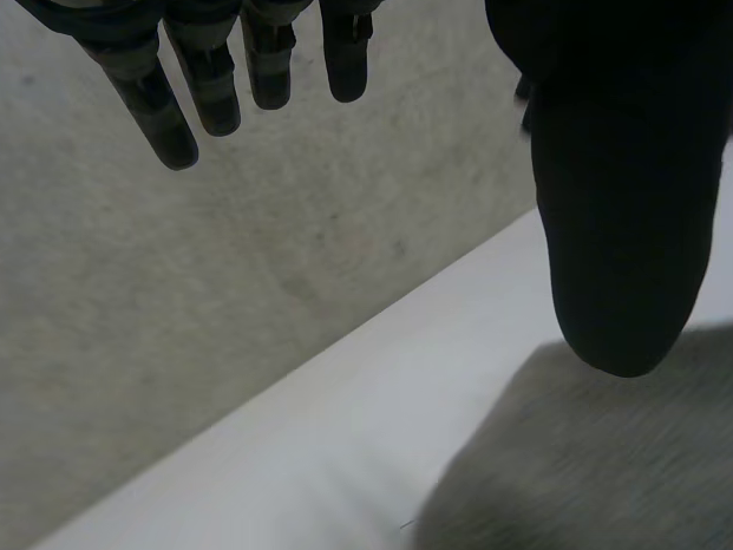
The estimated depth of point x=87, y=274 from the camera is 571 millimetres.
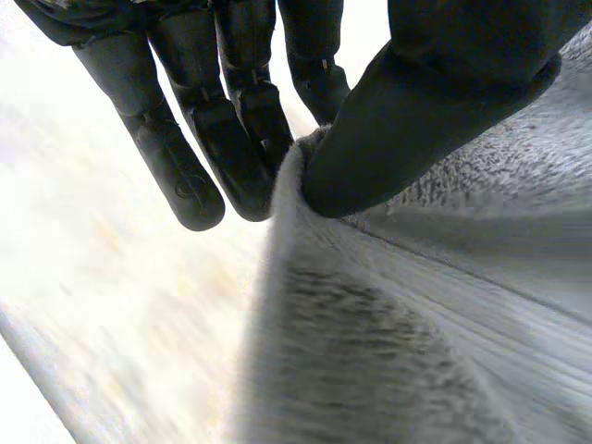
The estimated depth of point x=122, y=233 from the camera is 609 millimetres.
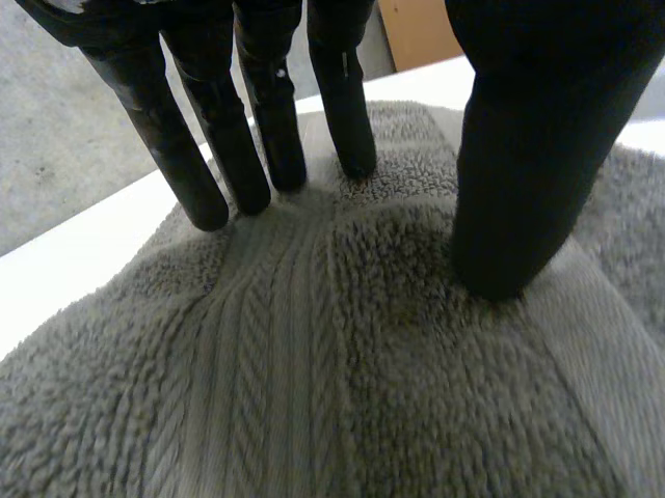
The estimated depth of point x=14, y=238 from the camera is 559 millimetres.
